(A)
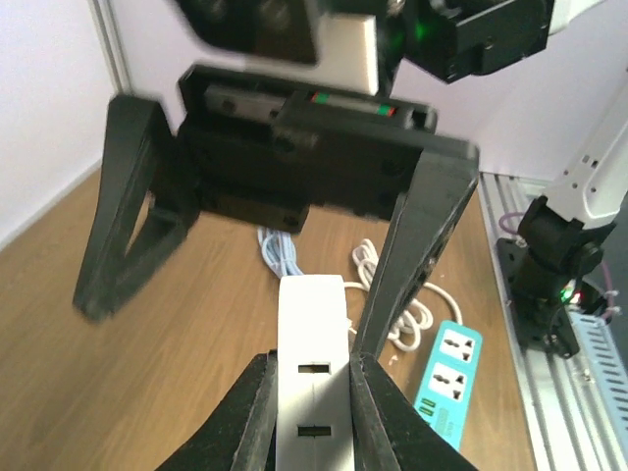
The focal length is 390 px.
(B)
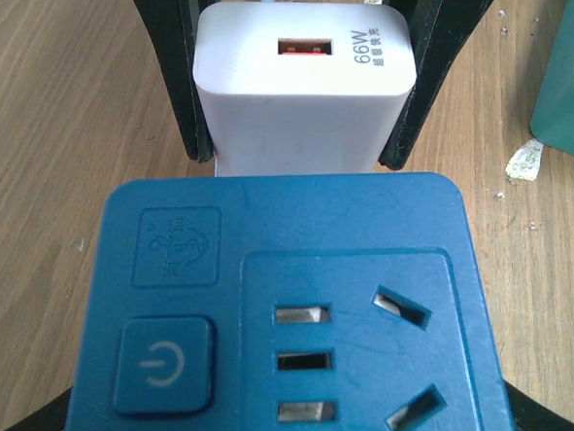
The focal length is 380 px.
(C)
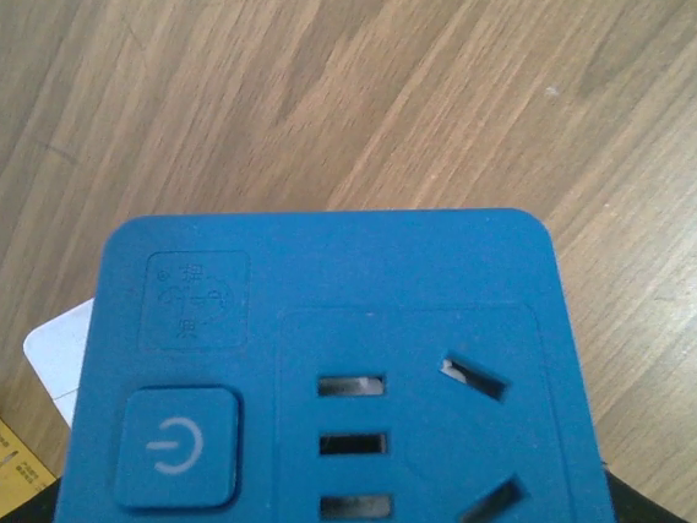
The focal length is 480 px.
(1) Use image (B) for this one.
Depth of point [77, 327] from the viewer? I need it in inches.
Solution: Estimated at 5.7 inches.
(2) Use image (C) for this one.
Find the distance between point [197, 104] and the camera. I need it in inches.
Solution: About 6.0 inches.
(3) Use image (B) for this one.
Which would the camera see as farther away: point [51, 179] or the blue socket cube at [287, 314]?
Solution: Point [51, 179], I'd say.
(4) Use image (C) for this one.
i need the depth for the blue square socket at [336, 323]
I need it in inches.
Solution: About 2.2 inches.
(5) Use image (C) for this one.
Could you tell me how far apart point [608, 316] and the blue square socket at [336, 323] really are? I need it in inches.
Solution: Straight line: 4.9 inches.
